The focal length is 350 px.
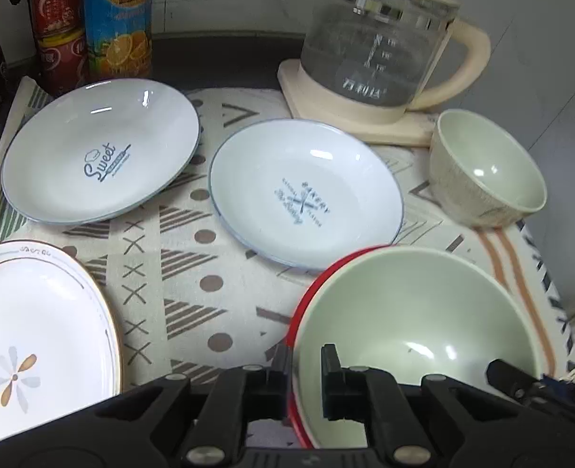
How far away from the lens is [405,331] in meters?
0.218

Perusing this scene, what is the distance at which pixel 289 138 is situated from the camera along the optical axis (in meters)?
0.348

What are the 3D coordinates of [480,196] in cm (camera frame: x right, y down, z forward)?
(18.2, -4.0, 29.8)

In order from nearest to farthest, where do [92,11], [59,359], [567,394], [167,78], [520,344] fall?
[567,394]
[520,344]
[59,359]
[92,11]
[167,78]

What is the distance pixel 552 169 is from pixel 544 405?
3.114 feet

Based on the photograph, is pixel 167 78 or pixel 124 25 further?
pixel 167 78

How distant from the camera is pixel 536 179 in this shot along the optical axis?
0.338 meters

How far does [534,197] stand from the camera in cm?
32.6

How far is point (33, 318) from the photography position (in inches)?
8.34

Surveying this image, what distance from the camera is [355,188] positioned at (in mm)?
344

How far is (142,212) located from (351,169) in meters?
0.204

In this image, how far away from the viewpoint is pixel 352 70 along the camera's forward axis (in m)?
0.331

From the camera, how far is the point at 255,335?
0.251 m

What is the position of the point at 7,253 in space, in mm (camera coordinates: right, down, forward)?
(-226, 9, 217)

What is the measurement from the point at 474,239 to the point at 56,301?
40.3 centimetres

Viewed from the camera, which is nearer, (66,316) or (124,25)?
(66,316)

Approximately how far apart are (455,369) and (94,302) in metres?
0.248
